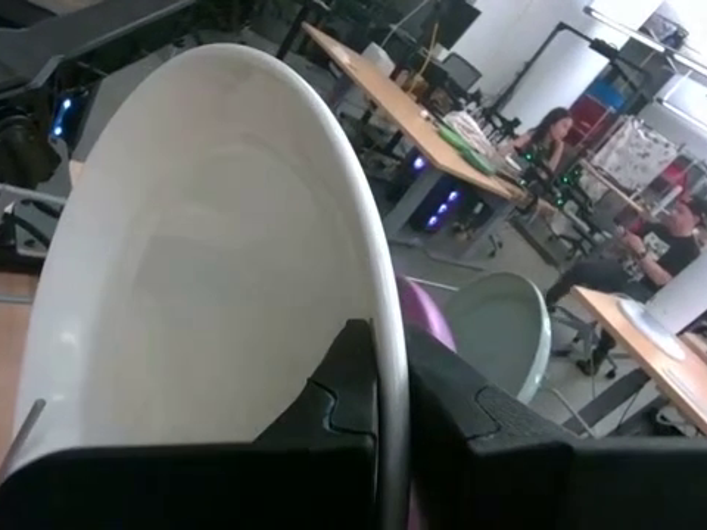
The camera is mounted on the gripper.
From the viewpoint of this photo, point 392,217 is 290.9 centimeters away.
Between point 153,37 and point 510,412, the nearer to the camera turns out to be point 510,412.
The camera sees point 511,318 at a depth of 41.5 centimeters.
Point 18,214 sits 37.7 centimeters from the camera.
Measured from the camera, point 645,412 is 196.9 centimeters away.
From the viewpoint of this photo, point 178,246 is 17.1 centimeters away.
